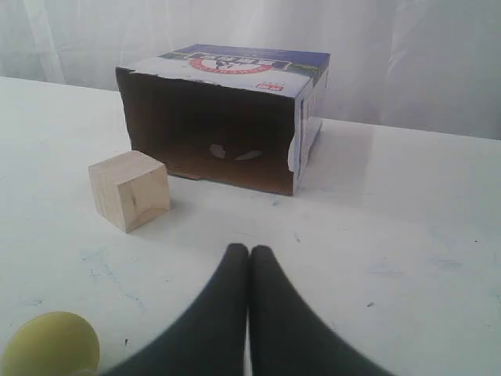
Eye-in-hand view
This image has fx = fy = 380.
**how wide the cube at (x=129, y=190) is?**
About 0.090 metres.

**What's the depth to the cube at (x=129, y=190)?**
About 0.407 metres.

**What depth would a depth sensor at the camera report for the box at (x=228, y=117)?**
About 0.694 metres.

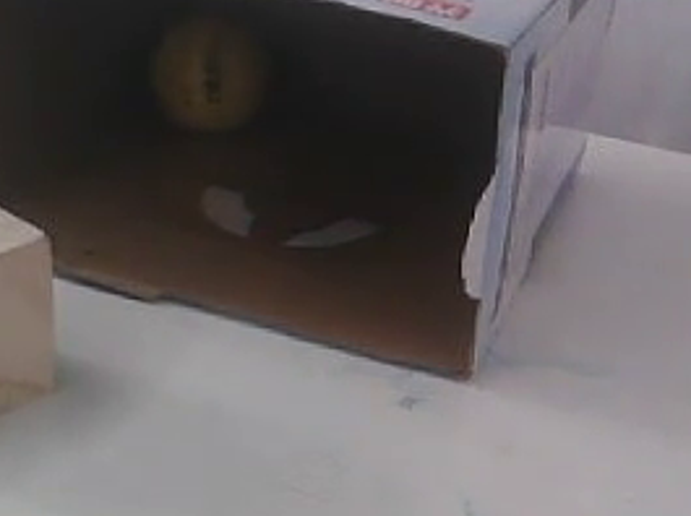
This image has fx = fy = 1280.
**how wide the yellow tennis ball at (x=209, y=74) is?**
About 0.055 metres.

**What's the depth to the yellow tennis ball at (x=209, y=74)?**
About 0.630 metres.

